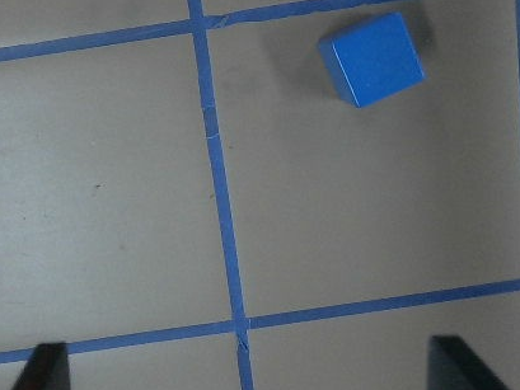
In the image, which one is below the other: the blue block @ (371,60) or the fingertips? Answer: the fingertips
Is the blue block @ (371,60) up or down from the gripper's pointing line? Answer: up
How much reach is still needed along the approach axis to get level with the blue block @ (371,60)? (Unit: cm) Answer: 24.1
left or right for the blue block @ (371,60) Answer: right
